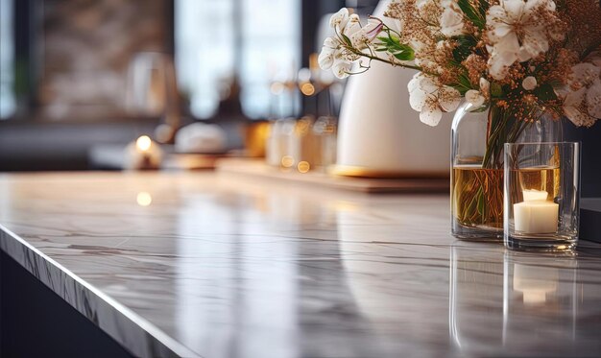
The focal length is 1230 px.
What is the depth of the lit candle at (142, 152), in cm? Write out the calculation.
Opposite edges: (125, 152), (163, 152)
Physical span ≈ 10.2 cm
Span in pixels = 163 - 125 = 38 px
Distance = focal length * physical span / span in pixels = 1230 * 10.2 / 38 = 330.2 cm
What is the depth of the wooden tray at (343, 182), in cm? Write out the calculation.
Opposite edges: (217, 166), (447, 190)
Physical span ≈ 38.3 cm
Span in pixels = sqrt((447 - 217)^2 + (190 - 166)^2) = 231 px
Distance = focal length * physical span / span in pixels = 1230 * 38.3 / 231 = 203.9 cm
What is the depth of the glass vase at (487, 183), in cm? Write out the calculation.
Opposite edges: (468, 103), (468, 240)
Physical span ≈ 14.4 cm
Span in pixels = 240 - 103 = 137 px
Distance = focal length * physical span / span in pixels = 1230 * 14.4 / 137 = 129.3 cm
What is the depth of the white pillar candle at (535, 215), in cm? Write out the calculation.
Opposite edges: (513, 217), (558, 217)
Physical span ≈ 4.3 cm
Span in pixels = 558 - 513 = 45 px
Distance = focal length * physical span / span in pixels = 1230 * 4.3 / 45 = 117.5 cm
